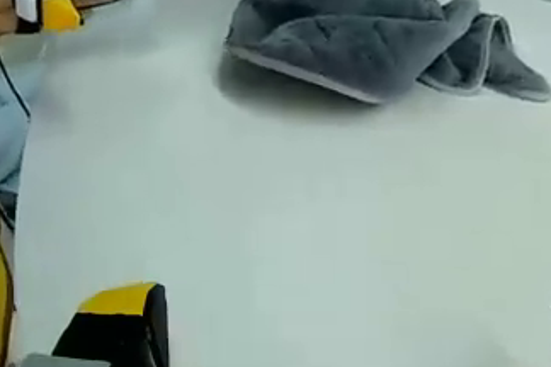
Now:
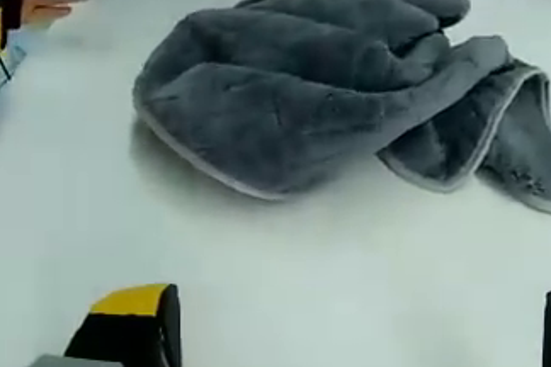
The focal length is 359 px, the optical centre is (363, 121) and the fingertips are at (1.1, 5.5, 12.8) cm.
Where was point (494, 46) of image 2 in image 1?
[472, 1]
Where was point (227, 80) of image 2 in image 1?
[330, 23]
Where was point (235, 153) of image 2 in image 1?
[352, 70]
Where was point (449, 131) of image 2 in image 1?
[458, 58]
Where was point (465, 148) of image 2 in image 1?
[473, 66]
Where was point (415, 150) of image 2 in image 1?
[442, 71]
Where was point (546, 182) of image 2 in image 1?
[530, 83]
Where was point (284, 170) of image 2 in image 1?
[388, 78]
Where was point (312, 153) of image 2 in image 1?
[404, 63]
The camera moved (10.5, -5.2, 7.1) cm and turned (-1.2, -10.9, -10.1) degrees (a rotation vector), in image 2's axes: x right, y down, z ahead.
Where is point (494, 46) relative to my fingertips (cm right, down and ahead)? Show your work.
In image 1: (472, 1)
Lens distortion: too large to triangulate
Depth ~ 24.5 cm
Right of the camera ~ 9.4 cm
Down from the camera ~ -5.4 cm
From the fingertips = (right, down, depth) - fingertips = (9.4, -5.4, 24.5) - (1.1, 5.5, 12.8) = (8.3, -10.9, 11.7) cm
Between the fingers? no
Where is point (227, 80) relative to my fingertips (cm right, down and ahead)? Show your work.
In image 1: (330, 23)
Lens distortion: small
Without the rotation = (330, 23) rotated by (1.2, 10.9, 10.1) degrees = (417, 16)
Disparity in x = 417 - 227 = 190 px
Pixels from centre = 417 - 363 = 54 px
Depth = (focal length * move right - pixels from centre * move ahead) / disparity = (359 * 10.5 - 54 * 7.1) / 190 = (3769.5 - 383.4) / 190 = 3386.1 / 190 = 17.8 cm
Right of the camera ~ -7.2 cm
Down from the camera ~ -2.1 cm
From the fingertips = (right, down, depth) - fingertips = (-7.2, -2.1, 17.8) - (1.1, 5.5, 12.8) = (-8.3, -7.6, 5.0) cm
Between the fingers? no
